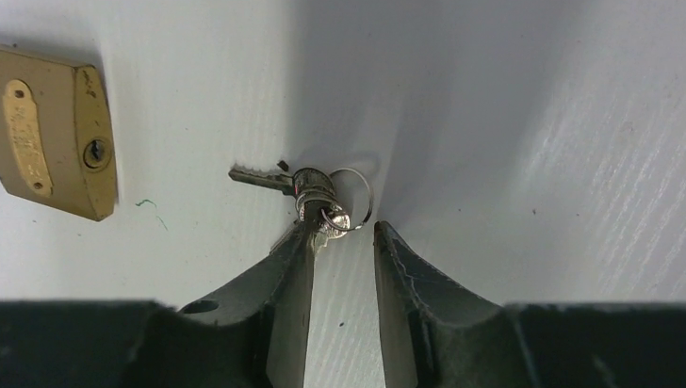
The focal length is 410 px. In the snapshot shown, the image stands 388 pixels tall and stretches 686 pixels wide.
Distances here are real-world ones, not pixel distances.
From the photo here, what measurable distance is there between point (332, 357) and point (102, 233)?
0.125 metres

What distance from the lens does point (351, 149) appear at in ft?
0.470

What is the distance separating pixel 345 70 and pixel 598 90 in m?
0.076

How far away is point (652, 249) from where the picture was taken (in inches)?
5.06

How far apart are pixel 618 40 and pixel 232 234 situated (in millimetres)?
151

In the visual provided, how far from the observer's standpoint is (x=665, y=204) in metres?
0.122

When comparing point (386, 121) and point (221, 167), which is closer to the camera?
point (386, 121)

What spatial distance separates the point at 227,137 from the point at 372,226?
6.5 centimetres

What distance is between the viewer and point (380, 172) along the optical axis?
0.144 metres

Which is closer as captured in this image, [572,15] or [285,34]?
[572,15]

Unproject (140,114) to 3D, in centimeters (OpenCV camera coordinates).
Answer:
(-8.1, -3.2, 16.2)

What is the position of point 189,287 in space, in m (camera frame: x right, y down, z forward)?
(-0.073, 0.045, 0.196)

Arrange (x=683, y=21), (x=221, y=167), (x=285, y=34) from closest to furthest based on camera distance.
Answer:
(x=683, y=21), (x=285, y=34), (x=221, y=167)

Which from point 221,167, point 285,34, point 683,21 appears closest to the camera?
point 683,21

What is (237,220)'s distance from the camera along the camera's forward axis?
0.171 meters

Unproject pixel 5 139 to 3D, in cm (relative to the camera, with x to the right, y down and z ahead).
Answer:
(-13.8, -2.2, 16.6)

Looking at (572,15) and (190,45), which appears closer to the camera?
(572,15)

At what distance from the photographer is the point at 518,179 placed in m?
0.131

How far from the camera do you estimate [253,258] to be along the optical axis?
6.98 inches

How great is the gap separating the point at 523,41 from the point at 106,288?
0.731ft

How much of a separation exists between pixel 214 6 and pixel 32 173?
0.355ft

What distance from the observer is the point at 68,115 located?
153 millimetres

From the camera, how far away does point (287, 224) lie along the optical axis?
0.540ft
